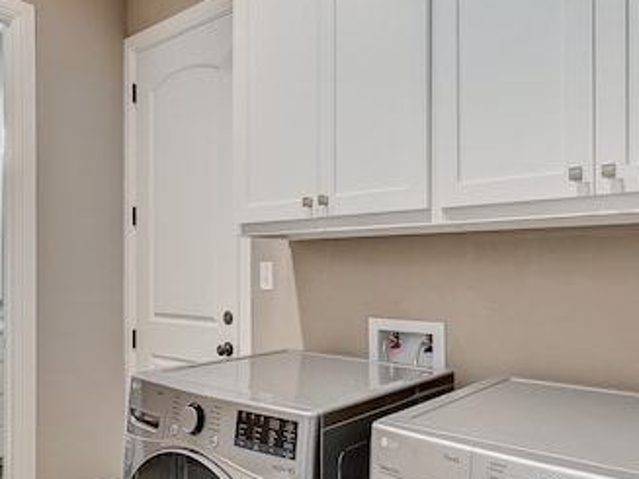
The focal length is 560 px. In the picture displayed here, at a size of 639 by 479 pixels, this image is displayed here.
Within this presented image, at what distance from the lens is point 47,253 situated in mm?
2599

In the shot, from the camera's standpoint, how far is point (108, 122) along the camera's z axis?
9.48 feet

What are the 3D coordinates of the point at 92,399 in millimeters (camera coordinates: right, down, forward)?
(-1130, 804, 2736)

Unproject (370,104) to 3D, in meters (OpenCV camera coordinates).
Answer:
(0.14, -0.36, 1.55)

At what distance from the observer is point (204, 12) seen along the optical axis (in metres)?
2.54

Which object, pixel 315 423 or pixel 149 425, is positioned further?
pixel 149 425

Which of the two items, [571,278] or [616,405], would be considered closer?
[616,405]

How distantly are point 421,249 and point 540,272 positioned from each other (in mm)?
381

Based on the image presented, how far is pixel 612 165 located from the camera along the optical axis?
1130 mm

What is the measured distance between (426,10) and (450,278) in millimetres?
744

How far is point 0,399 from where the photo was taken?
11.1 ft

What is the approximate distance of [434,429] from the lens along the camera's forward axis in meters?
0.98

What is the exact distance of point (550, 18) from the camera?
4.08ft

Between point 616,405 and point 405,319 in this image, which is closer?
point 616,405

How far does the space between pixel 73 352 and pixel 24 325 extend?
289mm

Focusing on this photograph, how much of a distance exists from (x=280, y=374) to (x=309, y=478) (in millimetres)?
517

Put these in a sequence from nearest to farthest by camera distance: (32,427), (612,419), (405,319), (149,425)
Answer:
(612,419) < (149,425) < (405,319) < (32,427)

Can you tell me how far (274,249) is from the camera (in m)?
2.22

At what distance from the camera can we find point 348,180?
1.59 meters

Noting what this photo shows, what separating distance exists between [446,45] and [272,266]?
3.64 feet

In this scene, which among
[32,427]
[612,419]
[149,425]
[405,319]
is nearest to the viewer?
[612,419]

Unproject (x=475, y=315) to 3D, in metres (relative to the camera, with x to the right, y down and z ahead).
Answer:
(0.46, 0.23, 1.64)

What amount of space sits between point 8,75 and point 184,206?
96cm
